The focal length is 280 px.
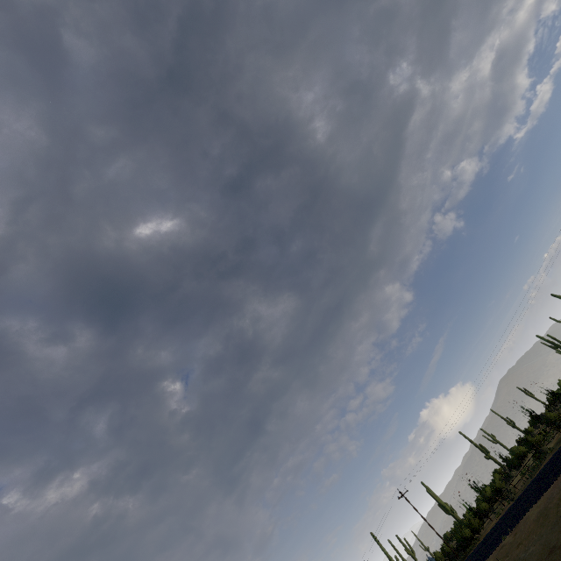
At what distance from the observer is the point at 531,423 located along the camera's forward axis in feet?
219

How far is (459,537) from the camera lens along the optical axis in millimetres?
33188

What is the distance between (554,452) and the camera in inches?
969

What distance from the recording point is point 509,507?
26.3 m

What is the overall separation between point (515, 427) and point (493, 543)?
65.5m

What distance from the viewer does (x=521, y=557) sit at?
48.4 ft

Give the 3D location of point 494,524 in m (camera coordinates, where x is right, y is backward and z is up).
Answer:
(21.35, -27.94, -24.31)

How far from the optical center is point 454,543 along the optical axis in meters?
54.6

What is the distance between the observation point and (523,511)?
781 inches

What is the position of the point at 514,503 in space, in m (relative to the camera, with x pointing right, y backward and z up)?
(20.94, -25.05, -19.92)

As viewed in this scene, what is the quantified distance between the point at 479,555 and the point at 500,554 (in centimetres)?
794

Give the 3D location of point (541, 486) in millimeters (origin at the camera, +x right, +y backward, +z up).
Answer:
(18463, -19859, -14615)

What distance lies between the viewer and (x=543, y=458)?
25859 mm

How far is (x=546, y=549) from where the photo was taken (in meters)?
12.7

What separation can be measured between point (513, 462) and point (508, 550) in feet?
101
